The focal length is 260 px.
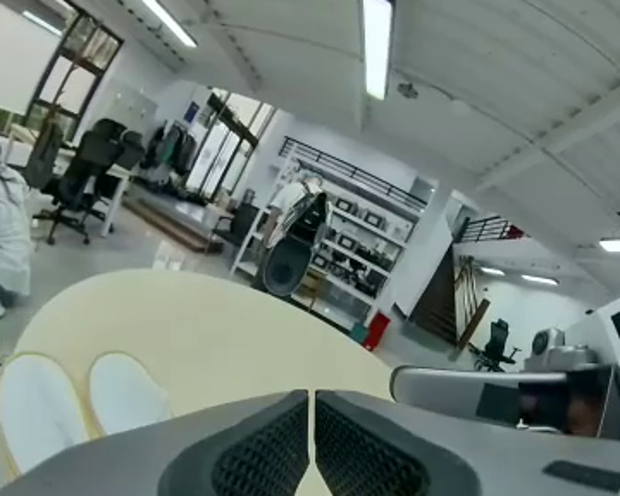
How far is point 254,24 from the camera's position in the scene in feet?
8.257

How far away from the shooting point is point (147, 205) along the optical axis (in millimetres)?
4073

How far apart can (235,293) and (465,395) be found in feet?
2.646

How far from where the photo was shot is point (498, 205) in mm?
3408

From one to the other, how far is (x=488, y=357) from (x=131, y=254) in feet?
19.497

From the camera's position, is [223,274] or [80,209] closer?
[80,209]

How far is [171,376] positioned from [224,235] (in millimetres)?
3546

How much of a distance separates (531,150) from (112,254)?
4210 millimetres

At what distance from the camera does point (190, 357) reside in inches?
17.05

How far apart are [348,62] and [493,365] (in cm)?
551.2

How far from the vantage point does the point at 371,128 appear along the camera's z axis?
12.418 ft

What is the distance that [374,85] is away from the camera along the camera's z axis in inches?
86.99

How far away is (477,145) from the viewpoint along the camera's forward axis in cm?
272.1

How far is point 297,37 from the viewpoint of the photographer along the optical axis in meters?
2.474

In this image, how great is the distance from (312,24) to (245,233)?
8.928 ft

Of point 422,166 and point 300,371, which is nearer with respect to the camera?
point 300,371

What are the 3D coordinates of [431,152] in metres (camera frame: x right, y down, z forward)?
(1.792, -1.437, 3.575)

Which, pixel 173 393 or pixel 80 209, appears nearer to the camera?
pixel 173 393

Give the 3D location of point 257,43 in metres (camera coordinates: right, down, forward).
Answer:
(-0.677, -2.660, 2.901)

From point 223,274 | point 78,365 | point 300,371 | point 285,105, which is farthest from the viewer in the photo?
point 285,105

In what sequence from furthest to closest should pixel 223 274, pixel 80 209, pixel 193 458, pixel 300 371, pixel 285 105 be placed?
pixel 285 105, pixel 223 274, pixel 80 209, pixel 300 371, pixel 193 458

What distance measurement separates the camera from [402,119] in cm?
317.5

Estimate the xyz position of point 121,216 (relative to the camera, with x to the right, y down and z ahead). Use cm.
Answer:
(-269.9, -48.7, 327.3)
